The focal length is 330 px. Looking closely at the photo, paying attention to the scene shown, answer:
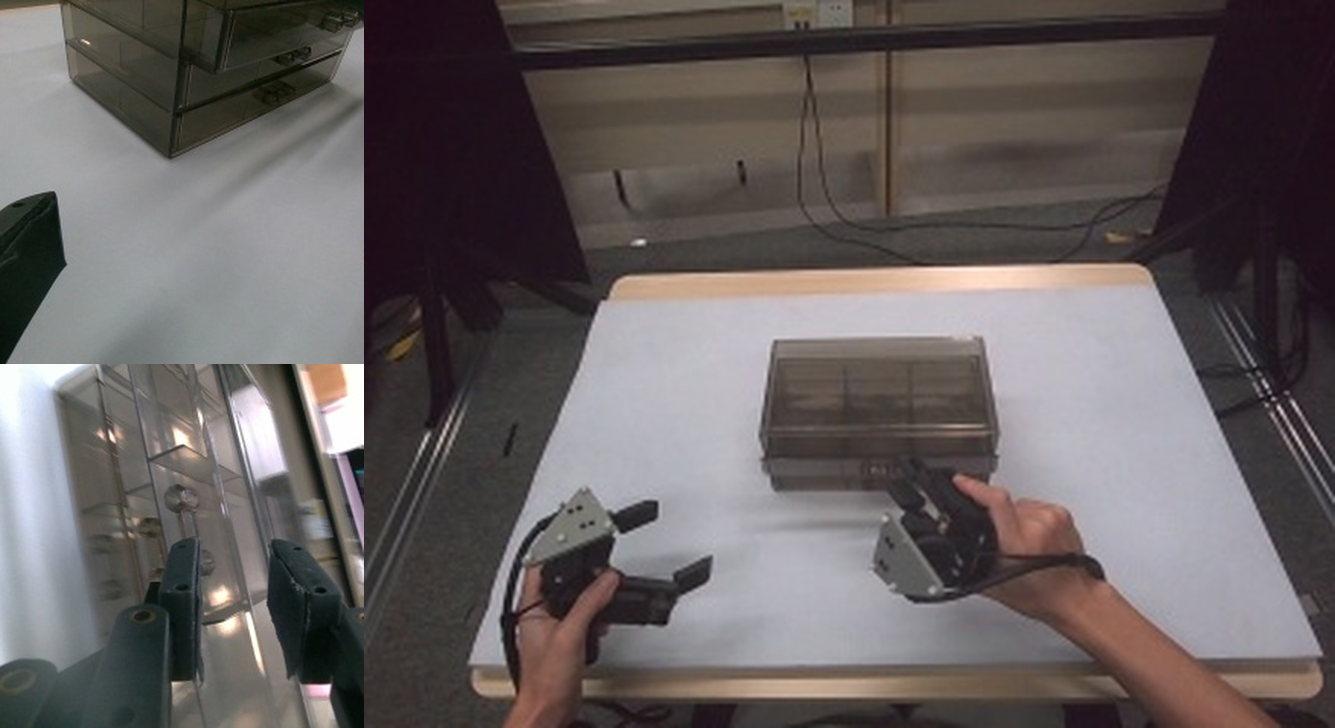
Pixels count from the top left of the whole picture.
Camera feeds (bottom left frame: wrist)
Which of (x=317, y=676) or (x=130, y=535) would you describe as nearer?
(x=317, y=676)

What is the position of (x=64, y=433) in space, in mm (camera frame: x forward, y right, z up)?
(204, -70, 68)

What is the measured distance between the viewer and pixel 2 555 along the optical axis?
6.14 inches

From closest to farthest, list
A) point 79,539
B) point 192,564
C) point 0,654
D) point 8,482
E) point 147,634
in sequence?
point 147,634 → point 192,564 → point 0,654 → point 8,482 → point 79,539

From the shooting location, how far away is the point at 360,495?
1.61 m

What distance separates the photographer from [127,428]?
18.1cm

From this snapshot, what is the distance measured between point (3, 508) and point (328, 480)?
1460 mm

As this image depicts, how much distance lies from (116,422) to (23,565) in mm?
89

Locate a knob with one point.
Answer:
[180,500]

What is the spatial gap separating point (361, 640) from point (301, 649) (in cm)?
1.7

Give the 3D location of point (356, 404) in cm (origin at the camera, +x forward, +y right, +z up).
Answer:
(285.8, 157.9, 127.9)

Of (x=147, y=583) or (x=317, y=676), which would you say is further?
(x=147, y=583)

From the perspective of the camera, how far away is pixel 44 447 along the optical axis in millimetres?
193

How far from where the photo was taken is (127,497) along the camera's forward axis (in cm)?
18.1

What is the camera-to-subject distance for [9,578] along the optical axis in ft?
0.51

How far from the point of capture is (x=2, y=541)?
0.16 meters

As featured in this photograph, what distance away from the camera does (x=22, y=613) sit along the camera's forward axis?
15.6 centimetres

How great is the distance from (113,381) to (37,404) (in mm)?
47
